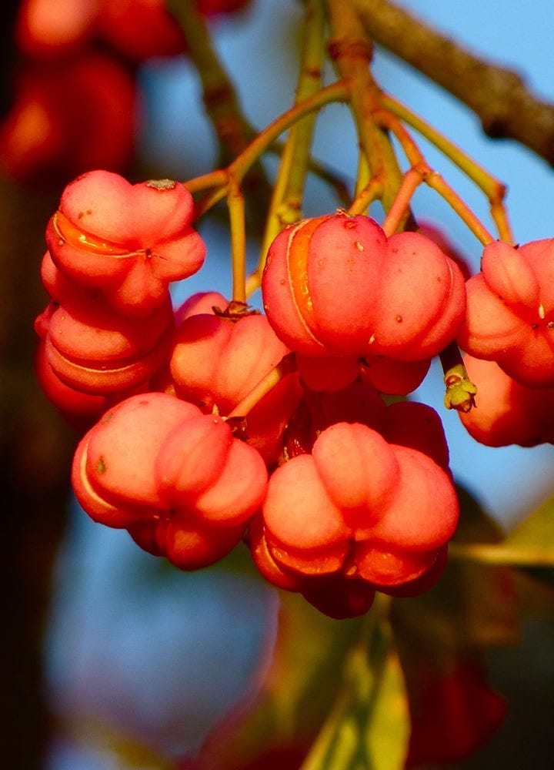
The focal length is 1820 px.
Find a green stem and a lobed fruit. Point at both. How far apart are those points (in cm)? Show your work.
Green stem: pixel (271, 135), depth ≈ 12.6 cm
Lobed fruit: pixel (359, 509), depth ≈ 11.1 cm
Gap across the image ≈ 2.5 cm
Depth gap = 12.6 - 11.1 = 1.5 cm
Distance = sqrt(gap across the image^2 + depth gap^2) = sqrt(2.5^2 + 1.5^2) = 2.9 cm
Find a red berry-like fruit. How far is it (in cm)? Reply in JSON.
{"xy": [362, 291], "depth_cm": 10.8}
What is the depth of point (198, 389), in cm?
11.7
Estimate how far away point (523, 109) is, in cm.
13.6
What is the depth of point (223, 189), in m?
0.125
